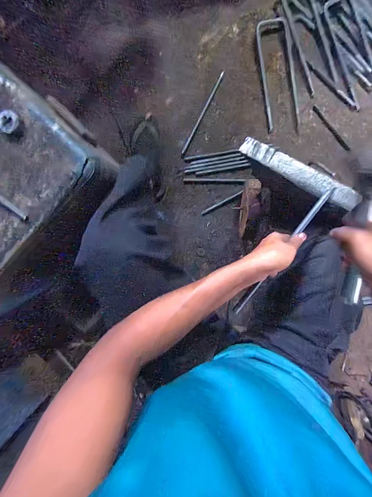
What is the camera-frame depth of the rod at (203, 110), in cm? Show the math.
Edges: (223, 71), (181, 157)
Real size parallel to the image plane ≈ 32.9 cm
Size in the image = sqrt((223 - 181)^2 + (157 - 71)^2) = 96 px
Focal length ≈ 220 px
Distance from the camera = focal length * real size / size in the image = 220 * 32.9 / 96 = 75.4 cm
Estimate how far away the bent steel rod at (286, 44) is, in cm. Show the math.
Edges: (282, 17), (296, 132)
Real size parallel to the image plane ≈ 39.5 cm
Size in the image = sqrt((296 - 282)^2 + (132 - 17)^2) = 116 px
Distance from the camera = focal length * real size / size in the image = 220 * 39.5 / 116 = 74.9 cm
